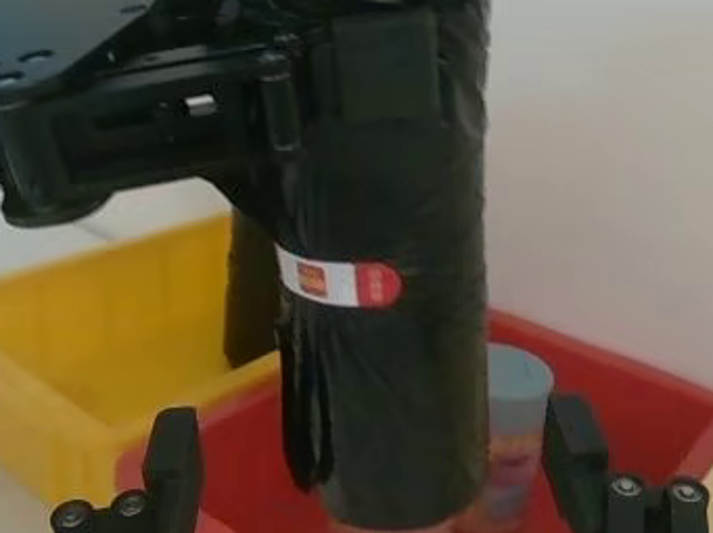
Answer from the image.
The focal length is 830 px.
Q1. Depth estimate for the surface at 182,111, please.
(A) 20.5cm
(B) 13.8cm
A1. B

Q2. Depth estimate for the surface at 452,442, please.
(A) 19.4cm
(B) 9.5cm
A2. A

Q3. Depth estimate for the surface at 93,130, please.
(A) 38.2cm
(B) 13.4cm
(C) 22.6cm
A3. B

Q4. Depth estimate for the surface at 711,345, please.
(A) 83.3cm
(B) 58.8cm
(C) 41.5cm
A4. C

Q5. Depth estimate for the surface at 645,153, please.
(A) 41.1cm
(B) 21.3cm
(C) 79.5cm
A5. A

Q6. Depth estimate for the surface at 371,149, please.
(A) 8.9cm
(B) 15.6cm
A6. B

